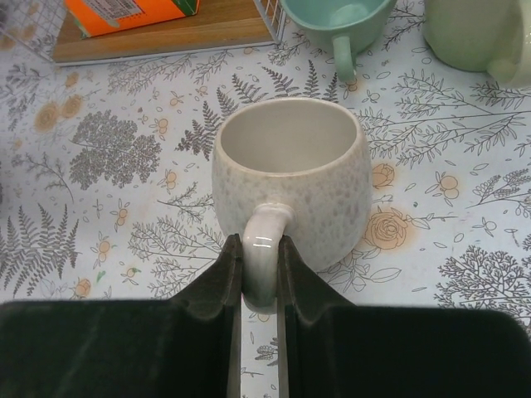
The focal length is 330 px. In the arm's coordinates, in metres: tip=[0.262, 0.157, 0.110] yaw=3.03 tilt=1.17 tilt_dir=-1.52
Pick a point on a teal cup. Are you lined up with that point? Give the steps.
Teal cup: at (342, 26)
Spot straight below the gripper: (262, 244)
Error right in the picture ≈ 0.039 m
Error up in the picture ≈ 0.142 m
Picture right, in the arm's axes = (cos(yaw), sin(yaw)) = (cos(3.03), sin(3.03)) = (-0.994, 0.111)
Picture up, in the arm's axes = (-sin(yaw), cos(yaw)) = (-0.111, -0.994)
Move = error right * picture right + error up * picture up = 0.039 * (-0.994, 0.111) + 0.142 * (-0.111, -0.994) = (-0.055, -0.137) m
Target = tip + move = (0.262, 0.157) + (-0.055, -0.137) = (0.207, 0.020) m
Length of the move = sqrt((-0.055)^2 + (-0.137)^2) = 0.148 m
Lined up (within 0.02 m)? 0.148 >= 0.02, so no
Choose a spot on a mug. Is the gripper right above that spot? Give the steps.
Mug: at (292, 174)
Spot straight below the gripper: (262, 244)
Error right in the picture ≈ 0.017 m
Error up in the picture ≈ 0.031 m
Picture right, in the arm's axes = (cos(yaw), sin(yaw)) = (cos(3.03), sin(3.03)) = (-0.994, 0.111)
Picture up, in the arm's axes = (-sin(yaw), cos(yaw)) = (-0.111, -0.994)
Move = error right * picture right + error up * picture up = 0.017 * (-0.994, 0.111) + 0.031 * (-0.111, -0.994) = (-0.020, -0.029) m
Target = tip + move = (0.262, 0.157) + (-0.020, -0.029) = (0.242, 0.128) m
Length of the move = sqrt((-0.020)^2 + (-0.029)^2) = 0.035 m
Lined up (within 0.02 m)? 0.035 >= 0.02, so no
